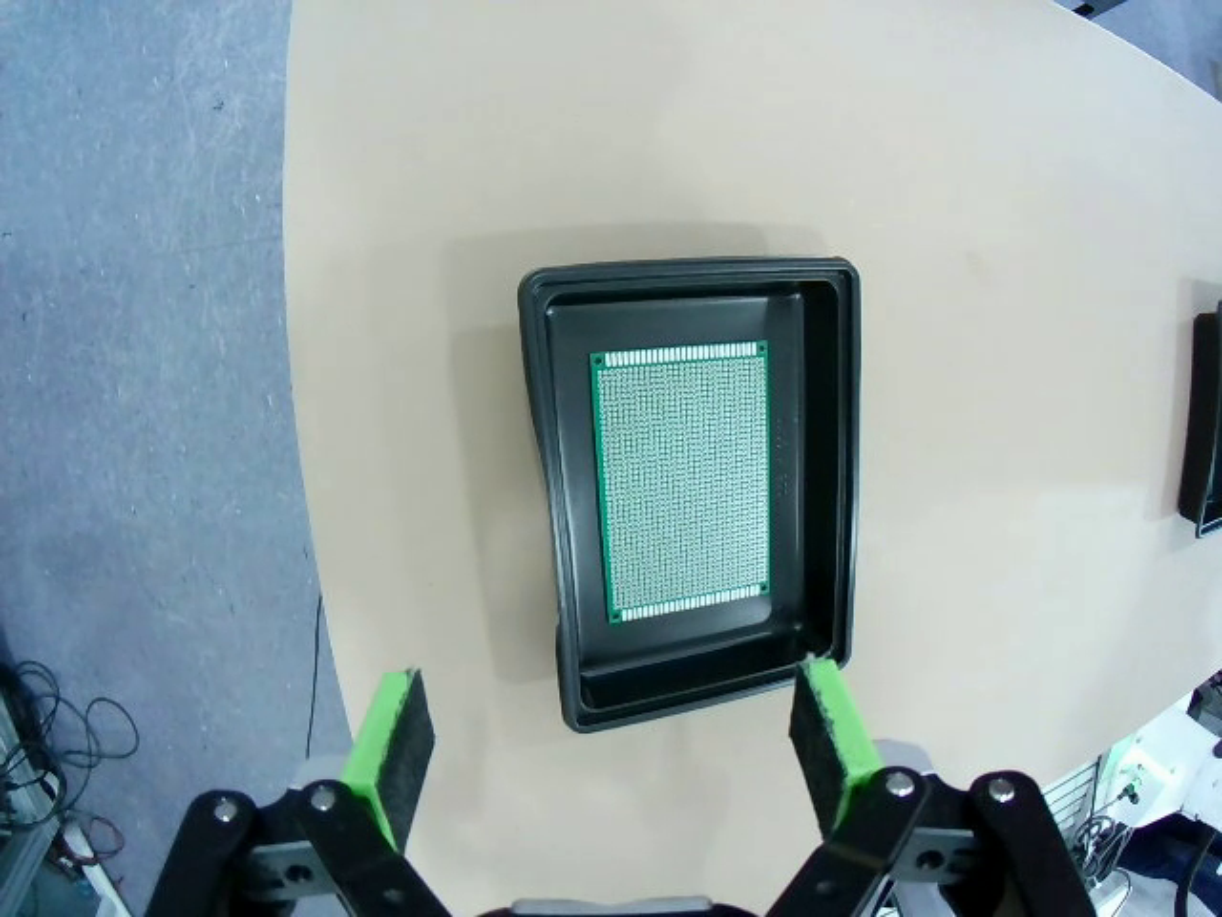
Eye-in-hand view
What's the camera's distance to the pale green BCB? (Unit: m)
0.296

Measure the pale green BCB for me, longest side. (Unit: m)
0.119

